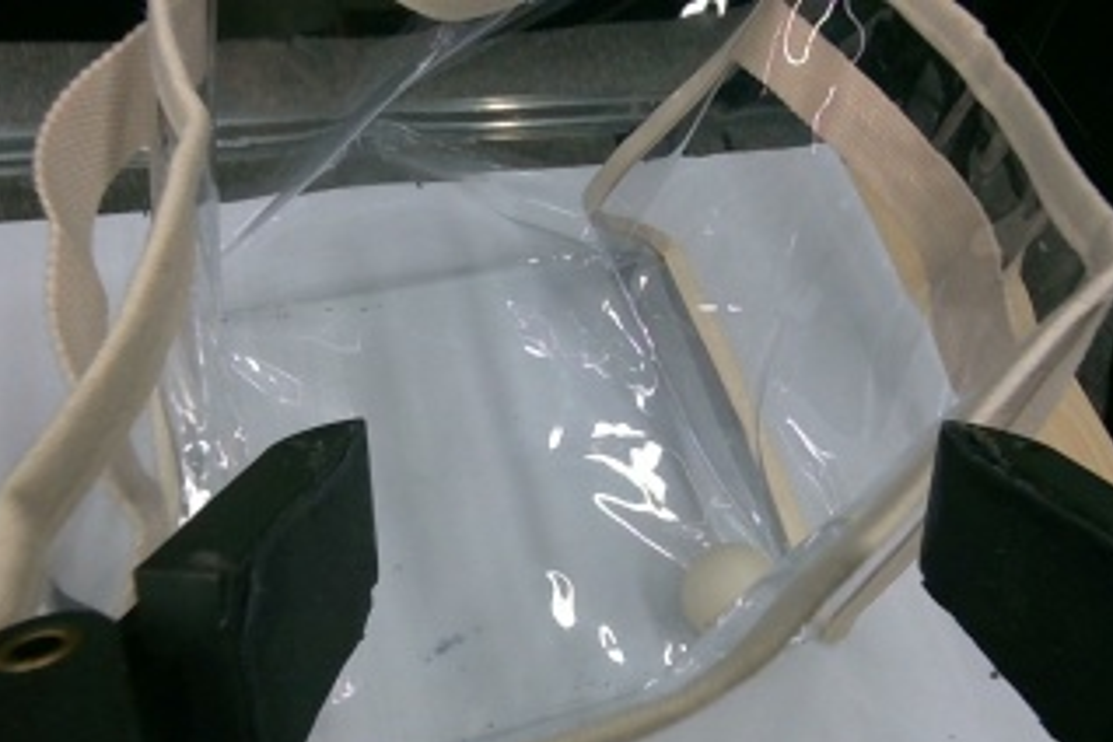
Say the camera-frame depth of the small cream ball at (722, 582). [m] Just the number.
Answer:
0.324
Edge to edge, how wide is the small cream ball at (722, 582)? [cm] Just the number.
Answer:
2.3
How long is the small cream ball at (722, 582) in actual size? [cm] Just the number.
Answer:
4.3
